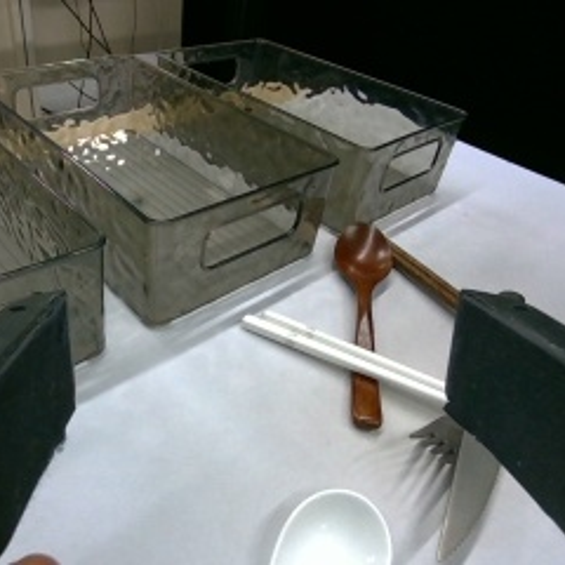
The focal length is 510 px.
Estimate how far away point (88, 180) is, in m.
0.30
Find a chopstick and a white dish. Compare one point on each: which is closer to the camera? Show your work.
Chopstick: pixel (274, 326), depth: about 32.1 cm
White dish: pixel (333, 533), depth: about 20.9 cm
Depths: 20.9 < 32.1
Closer to the camera: white dish
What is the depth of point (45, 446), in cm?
8.5
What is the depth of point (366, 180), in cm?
38.0
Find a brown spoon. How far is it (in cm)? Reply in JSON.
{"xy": [366, 262], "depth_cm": 35.6}
